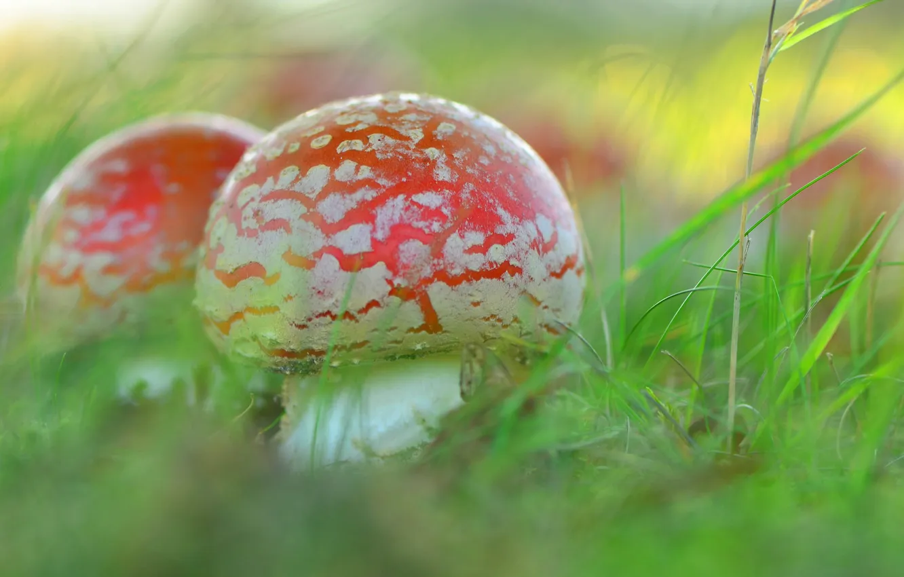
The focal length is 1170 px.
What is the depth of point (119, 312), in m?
0.272
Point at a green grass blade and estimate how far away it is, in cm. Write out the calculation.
Pixel: (737, 242)
Endpoints: (647, 359), (862, 149)
Apparent size = √((862 − 647)² + (359 − 149)²) = 301 px
Physical size ≈ 5.4 cm
Distance from the camera = focal length × physical size / apparent size = 1170 × 5.4 / 301 = 21.0 cm
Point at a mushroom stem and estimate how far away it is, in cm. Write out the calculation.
Pixel: (366, 408)
Endpoints: (279, 434), (458, 381)
Apparent size = √((458 − 279)² + (434 − 381)²) = 187 px
Physical size ≈ 3.9 cm
Distance from the camera = focal length × physical size / apparent size = 1170 × 3.9 / 187 = 24.4 cm
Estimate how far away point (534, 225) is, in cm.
22.9
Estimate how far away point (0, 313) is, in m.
0.282
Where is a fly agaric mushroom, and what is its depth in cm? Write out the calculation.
Pixel: (383, 263)
Endpoints: (236, 356), (542, 163)
Apparent size = √((542 − 236)² + (356 − 163)²) = 362 px
Physical size ≈ 7.0 cm
Distance from the camera = focal length × physical size / apparent size = 1170 × 7.0 / 362 = 22.6 cm
